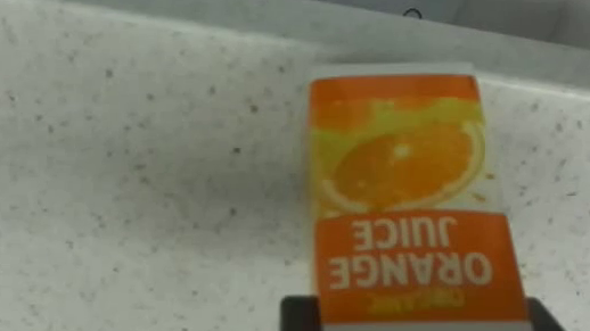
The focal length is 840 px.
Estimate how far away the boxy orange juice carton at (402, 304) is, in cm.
16.2
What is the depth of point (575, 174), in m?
0.228
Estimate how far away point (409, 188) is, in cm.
17.3
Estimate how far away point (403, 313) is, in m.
0.159
